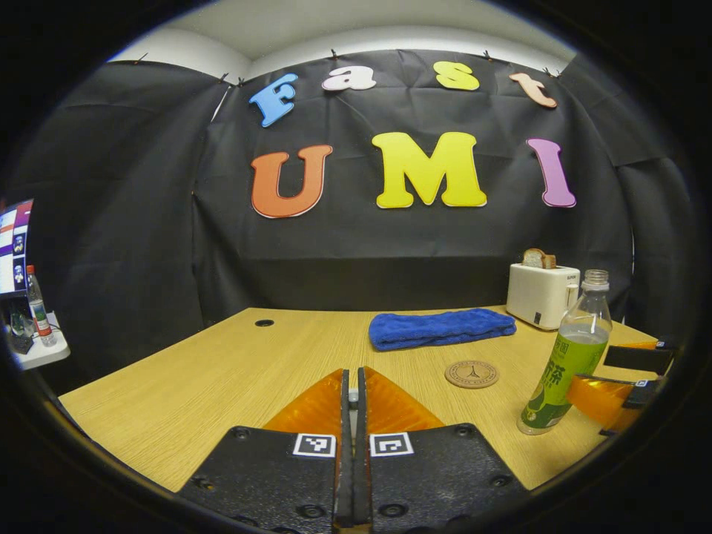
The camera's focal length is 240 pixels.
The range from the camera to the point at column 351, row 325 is 59.6 centimetres.
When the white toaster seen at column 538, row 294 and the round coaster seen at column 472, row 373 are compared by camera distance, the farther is the white toaster.
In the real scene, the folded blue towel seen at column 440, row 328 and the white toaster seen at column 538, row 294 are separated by 25.7 centimetres, point to point.
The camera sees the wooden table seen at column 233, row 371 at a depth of 32.9 centimetres.
